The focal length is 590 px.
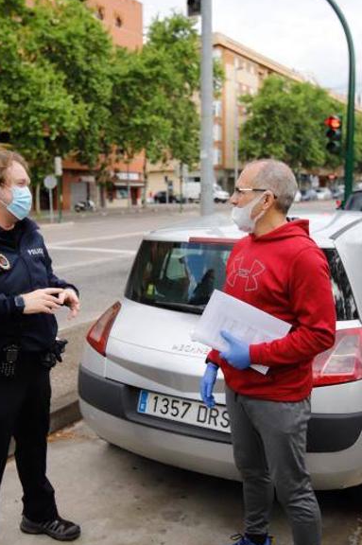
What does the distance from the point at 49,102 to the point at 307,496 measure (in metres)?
26.7

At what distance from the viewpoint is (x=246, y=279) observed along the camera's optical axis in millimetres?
2255

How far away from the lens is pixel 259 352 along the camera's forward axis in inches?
84.5

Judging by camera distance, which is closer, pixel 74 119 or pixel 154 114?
pixel 74 119

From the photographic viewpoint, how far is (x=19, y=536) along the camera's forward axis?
2859 millimetres

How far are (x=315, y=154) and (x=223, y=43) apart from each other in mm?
19118

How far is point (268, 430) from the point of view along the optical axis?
223 cm

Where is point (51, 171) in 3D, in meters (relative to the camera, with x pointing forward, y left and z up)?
(33.70, 7.46, 5.78)

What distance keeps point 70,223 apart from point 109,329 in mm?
26058

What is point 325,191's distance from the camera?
73437 mm

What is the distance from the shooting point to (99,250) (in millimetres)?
15672

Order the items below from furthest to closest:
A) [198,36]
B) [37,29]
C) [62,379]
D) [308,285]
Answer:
[198,36] → [37,29] → [62,379] → [308,285]

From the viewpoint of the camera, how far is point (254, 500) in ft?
8.50

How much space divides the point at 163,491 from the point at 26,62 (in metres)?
28.0

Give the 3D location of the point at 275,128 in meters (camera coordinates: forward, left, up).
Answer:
(60.13, -9.46, 14.46)

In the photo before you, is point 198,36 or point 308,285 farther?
point 198,36

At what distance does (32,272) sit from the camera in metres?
2.41

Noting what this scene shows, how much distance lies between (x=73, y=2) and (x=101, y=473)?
33423mm

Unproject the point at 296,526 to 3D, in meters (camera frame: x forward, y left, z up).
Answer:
(2.29, -0.45, -1.00)

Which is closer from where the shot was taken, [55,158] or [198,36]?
[55,158]

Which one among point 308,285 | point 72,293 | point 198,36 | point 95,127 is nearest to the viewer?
point 308,285

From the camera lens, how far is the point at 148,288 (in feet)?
11.3

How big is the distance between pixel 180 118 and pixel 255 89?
36.3m
